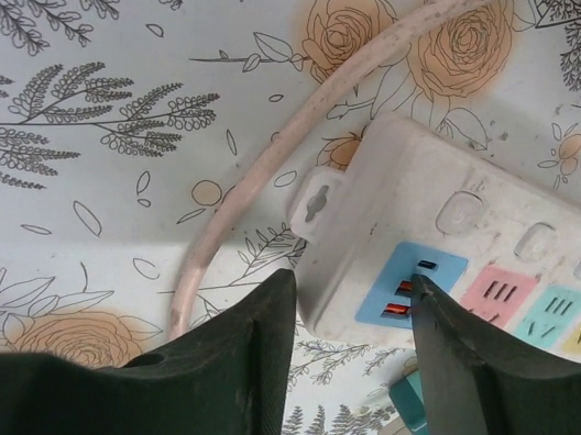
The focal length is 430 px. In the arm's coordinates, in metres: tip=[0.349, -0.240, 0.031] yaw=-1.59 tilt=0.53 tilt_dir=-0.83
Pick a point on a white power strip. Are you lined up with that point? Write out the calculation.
White power strip: pixel (561, 277)
Where the gripper would land: (351, 280)
Offset right in the image ≈ 0.092 m
Offset up in the image ≈ -0.019 m
Image right, in the arm's axes = (cos(yaw), sin(yaw)) = (cos(-1.59), sin(-1.59)) = (-0.019, -1.000)
Image up, in the arm's axes = (-sin(yaw), cos(yaw)) = (1.000, -0.019)
Move = offset right × image right + offset up × image up = 0.092 × (-0.019, -1.000) + (-0.019) × (1.000, -0.019) = (-0.021, -0.092) m
Goal = tip + move = (0.349, -0.240) + (-0.021, -0.092) = (0.328, -0.332) m
Length of the move = √((-0.021)² + (-0.092)²) = 0.094 m
Lined up (within 0.02 m)? 0.094 ≥ 0.02, so no
